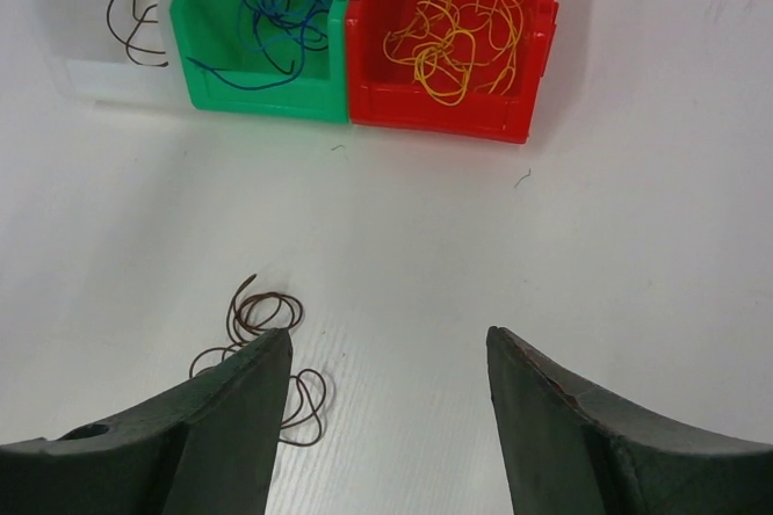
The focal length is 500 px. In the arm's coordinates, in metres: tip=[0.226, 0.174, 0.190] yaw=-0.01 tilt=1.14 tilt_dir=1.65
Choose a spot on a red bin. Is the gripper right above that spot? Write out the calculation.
Red bin: pixel (391, 103)
Spot straight below the gripper: (439, 373)
Error right in the picture: about -0.025 m
Error up in the picture: about 0.171 m
Picture right, in the arm's axes = (cos(yaw), sin(yaw)) = (cos(-0.01), sin(-0.01)) = (1.000, -0.010)
Picture up, in the arm's axes = (-sin(yaw), cos(yaw)) = (0.010, 1.000)
Move = error right * picture right + error up * picture up = -0.025 * (1.000, -0.010) + 0.171 * (0.010, 1.000) = (-0.023, 0.171) m
Target = tip + move = (0.226, 0.174) + (-0.023, 0.171) = (0.203, 0.345) m
Length of the move = sqrt((-0.023)^2 + 0.171^2) = 0.173 m
Lined up (within 0.02 m)? 0.173 >= 0.02, so no
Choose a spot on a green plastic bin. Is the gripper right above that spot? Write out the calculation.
Green plastic bin: pixel (309, 98)
Spot straight below the gripper: (439, 373)
Error right in the picture: about -0.082 m
Error up in the picture: about 0.182 m
Picture right, in the arm's axes = (cos(yaw), sin(yaw)) = (cos(-0.01), sin(-0.01)) = (1.000, -0.010)
Picture up, in the arm's axes = (-sin(yaw), cos(yaw)) = (0.010, 1.000)
Move = error right * picture right + error up * picture up = -0.082 * (1.000, -0.010) + 0.182 * (0.010, 1.000) = (-0.080, 0.183) m
Target = tip + move = (0.226, 0.174) + (-0.080, 0.183) = (0.146, 0.357) m
Length of the move = sqrt((-0.080)^2 + 0.183^2) = 0.200 m
Lined up (within 0.02 m)? 0.200 >= 0.02, so no
